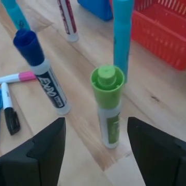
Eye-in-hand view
1. What lateral offset separates the green-capped white-barrelled marker at (106,106) from the gripper's fingertips? Reply in plain English.
I need to move sideways to line up with the green-capped white-barrelled marker at (106,106), and the move is 0.005 m right.
2. Based on the hand-eye camera, up or down to aim at the green-capped white-barrelled marker at (106,106)? Reply in plain English.
In this camera frame, the fingers aim at the green-capped white-barrelled marker at (106,106) once they move up.
